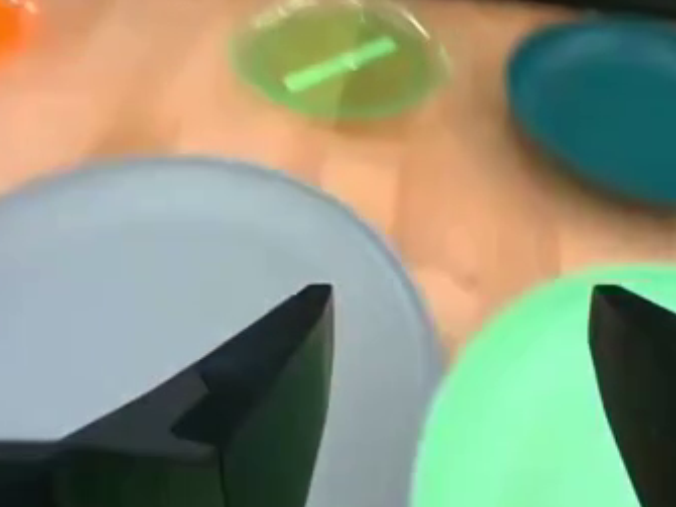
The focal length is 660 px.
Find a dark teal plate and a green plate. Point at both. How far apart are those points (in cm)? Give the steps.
Dark teal plate: pixel (672, 128), depth ≈ 44.7 cm
Green plate: pixel (338, 55), depth ≈ 48.0 cm
Gap across the image ≈ 23.9 cm
Depth gap = 48.0 - 44.7 = 3.3 cm
Distance = √(gap across the image² + depth gap²) = √(23.9² + 3.3²) = 24.1 cm
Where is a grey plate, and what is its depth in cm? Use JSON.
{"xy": [59, 299], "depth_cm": 30.5}
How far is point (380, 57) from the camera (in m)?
0.483
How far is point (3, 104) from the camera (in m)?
0.408
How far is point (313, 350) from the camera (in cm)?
8.7
